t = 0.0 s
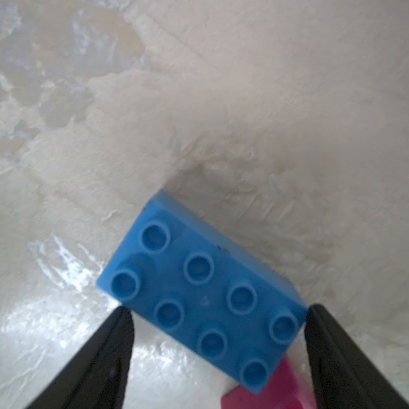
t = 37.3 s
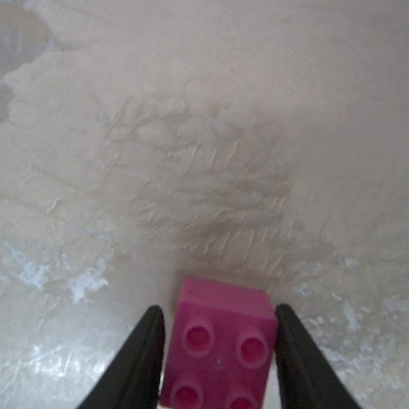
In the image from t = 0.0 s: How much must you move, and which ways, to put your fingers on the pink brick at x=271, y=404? 1.7 cm right, 2.5 cm down, 0.9 cm back.
